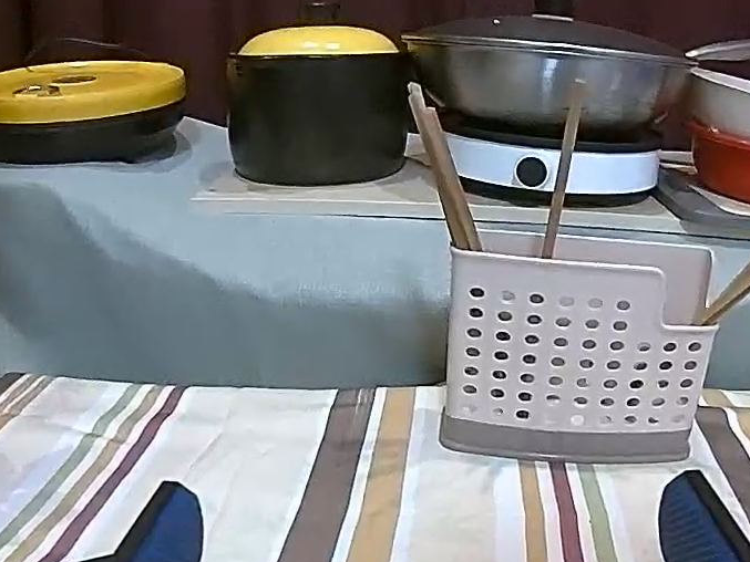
Which vertical line of a 3x3 composition grid lies closer to the pale perforated utensil holder at column 576, row 357: right or left?
(A) right
(B) left
=> A
The yellow-lidded black pot at column 53, row 113 would end up on which side, left or right, if the picture were turned through 360°?
(A) left
(B) right
=> A
